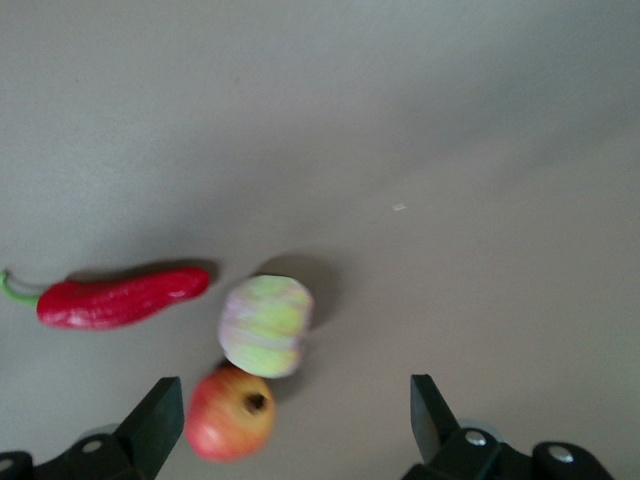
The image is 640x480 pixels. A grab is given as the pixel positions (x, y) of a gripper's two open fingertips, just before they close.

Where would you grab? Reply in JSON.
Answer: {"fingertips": [[210, 308], [315, 338]]}

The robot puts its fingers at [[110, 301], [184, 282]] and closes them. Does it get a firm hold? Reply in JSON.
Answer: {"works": false, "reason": "too_narrow"}

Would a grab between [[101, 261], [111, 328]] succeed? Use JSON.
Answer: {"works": true}

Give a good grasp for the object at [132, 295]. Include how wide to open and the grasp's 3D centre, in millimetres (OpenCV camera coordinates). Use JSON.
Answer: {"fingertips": [[132, 251], [154, 328]], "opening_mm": 75, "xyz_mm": [-148, 42, 320]}

